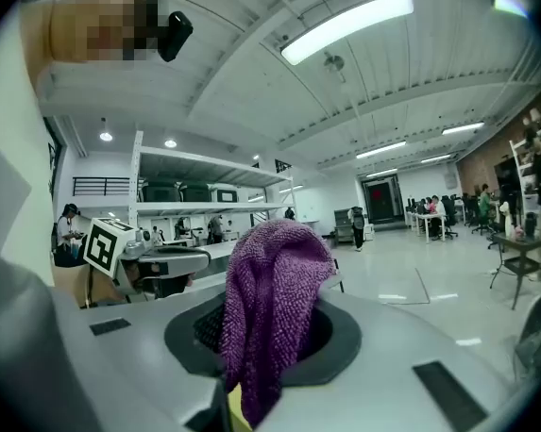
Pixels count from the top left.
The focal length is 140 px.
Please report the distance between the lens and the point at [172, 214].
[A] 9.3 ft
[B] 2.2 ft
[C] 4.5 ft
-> [C] 4.5 ft
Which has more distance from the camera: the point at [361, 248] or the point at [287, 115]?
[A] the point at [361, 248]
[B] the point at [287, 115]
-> [A] the point at [361, 248]
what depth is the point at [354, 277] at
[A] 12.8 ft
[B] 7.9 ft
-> [B] 7.9 ft
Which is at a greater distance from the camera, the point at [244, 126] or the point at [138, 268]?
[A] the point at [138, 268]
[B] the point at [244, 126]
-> [B] the point at [244, 126]
